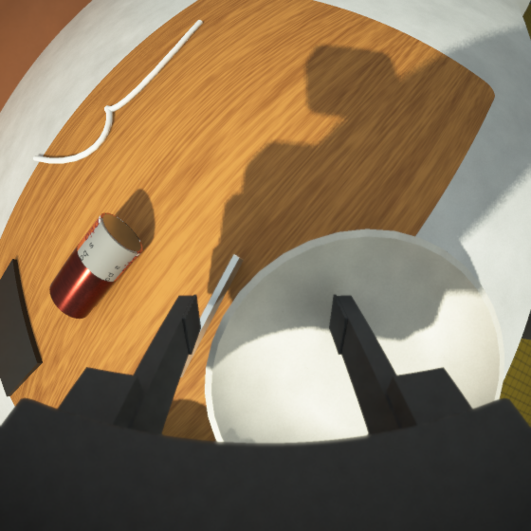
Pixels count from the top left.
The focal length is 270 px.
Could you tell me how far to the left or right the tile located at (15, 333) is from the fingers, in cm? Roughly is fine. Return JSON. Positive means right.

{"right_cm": -24}

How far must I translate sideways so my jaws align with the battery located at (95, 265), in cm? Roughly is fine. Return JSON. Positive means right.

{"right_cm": -9}

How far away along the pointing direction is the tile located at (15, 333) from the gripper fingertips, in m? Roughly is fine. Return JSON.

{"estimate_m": 0.03}

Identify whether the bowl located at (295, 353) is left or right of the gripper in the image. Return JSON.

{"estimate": "right"}

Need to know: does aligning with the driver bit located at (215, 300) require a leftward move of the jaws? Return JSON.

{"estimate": true}

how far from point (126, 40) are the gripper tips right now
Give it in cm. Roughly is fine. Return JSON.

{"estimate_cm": 34}

